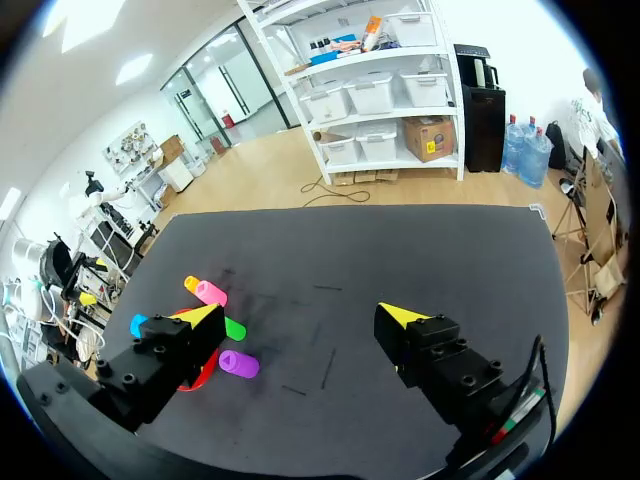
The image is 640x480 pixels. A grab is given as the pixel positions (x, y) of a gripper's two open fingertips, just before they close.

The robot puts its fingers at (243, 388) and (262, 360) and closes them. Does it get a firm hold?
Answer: No

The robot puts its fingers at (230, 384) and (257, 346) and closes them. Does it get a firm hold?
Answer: Yes

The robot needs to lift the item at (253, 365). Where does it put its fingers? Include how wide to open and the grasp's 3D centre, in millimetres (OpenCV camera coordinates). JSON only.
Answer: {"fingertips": [[237, 381], [246, 347]], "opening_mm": 56, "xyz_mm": [-93, 188, 250]}

